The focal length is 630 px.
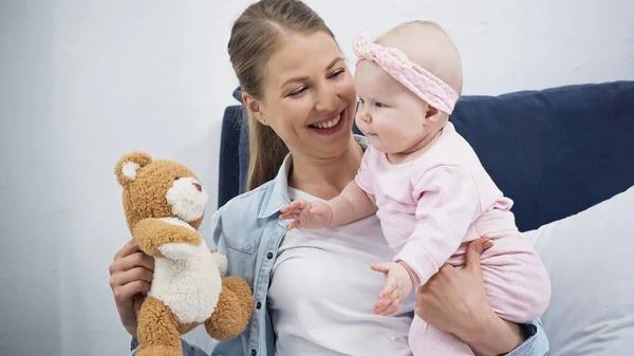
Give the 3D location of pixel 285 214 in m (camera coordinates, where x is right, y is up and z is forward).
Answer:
(-0.06, -0.07, 1.13)

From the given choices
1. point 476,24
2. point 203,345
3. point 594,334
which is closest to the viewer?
point 594,334

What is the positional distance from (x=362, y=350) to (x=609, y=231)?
53 centimetres

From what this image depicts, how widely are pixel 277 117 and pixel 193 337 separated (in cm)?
61

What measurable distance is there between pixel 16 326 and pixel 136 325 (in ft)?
2.47

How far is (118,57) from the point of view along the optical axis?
5.46ft

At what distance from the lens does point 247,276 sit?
1.26 meters

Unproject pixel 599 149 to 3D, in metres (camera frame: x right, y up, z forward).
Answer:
(0.71, 0.07, 1.58)

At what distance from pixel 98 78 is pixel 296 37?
0.73 meters

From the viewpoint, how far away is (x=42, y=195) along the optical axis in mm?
1655

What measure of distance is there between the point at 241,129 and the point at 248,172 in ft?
0.46

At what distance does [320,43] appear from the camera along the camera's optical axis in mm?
1174

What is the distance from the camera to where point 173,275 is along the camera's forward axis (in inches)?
40.0

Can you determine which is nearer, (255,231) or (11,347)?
(255,231)

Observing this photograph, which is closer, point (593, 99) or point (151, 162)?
point (151, 162)

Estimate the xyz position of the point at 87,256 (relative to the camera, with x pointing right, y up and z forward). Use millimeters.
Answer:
(-619, -210, 1695)

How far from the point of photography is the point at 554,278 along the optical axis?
125 centimetres

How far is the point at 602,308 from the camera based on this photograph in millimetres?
1149

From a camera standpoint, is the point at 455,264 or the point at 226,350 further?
the point at 226,350

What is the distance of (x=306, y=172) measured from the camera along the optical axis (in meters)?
1.30

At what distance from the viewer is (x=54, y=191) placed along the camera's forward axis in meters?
1.66

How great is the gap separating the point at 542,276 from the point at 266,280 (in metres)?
0.50

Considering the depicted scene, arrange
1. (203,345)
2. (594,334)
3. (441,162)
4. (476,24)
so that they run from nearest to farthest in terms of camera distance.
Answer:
(441,162), (594,334), (203,345), (476,24)
